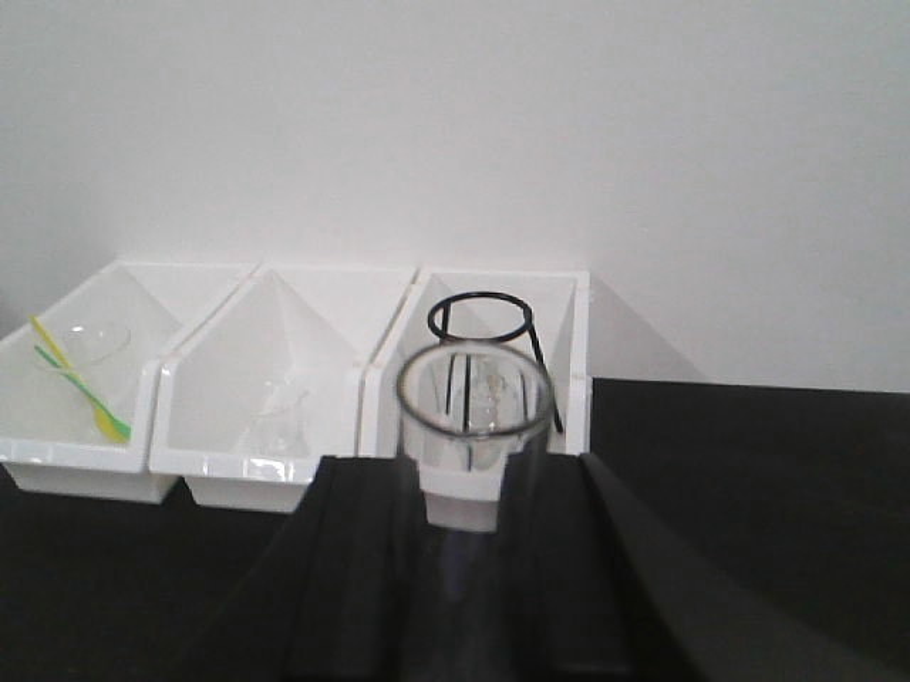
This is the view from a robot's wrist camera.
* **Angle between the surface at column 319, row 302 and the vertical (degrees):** 5°
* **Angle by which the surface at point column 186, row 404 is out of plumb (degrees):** 6°
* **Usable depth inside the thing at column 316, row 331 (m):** 0.111 m
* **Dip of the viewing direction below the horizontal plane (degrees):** 30°
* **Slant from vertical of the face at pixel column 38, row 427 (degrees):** 18°
